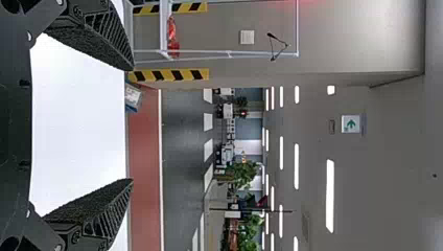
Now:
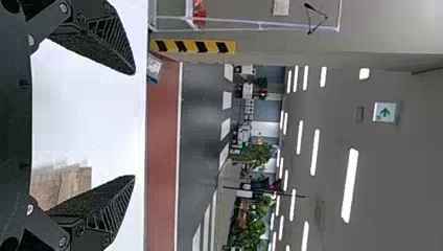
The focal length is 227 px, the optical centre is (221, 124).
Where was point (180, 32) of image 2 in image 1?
[157, 63]
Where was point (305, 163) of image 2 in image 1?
[289, 178]
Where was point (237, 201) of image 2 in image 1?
[226, 222]
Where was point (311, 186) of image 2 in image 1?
[296, 200]
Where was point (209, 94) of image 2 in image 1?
[189, 118]
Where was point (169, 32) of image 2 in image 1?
[148, 63]
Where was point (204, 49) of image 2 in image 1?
[180, 77]
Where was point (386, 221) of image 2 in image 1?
[364, 226]
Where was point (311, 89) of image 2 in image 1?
[287, 106]
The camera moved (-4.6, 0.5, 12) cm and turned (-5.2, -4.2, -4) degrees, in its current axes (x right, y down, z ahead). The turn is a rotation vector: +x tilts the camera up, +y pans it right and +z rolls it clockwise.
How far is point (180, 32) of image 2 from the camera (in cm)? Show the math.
In image 1: (157, 63)
Lens distortion: small
With the camera's turn undone = (157, 63) rotated by (5.2, 4.2, 4) degrees = (178, 38)
Shift in y = 38 − 32 = 6 px, too small to triangulate
Estimated depth ≈ 199.7 cm
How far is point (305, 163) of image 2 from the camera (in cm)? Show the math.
In image 1: (289, 178)
Lens distortion: small
With the camera's turn undone = (289, 178) rotated by (5.2, 4.2, 4) degrees = (303, 163)
Shift in x = 303 − 305 = -2 px, too small to triangulate
Estimated depth ≈ 732.2 cm
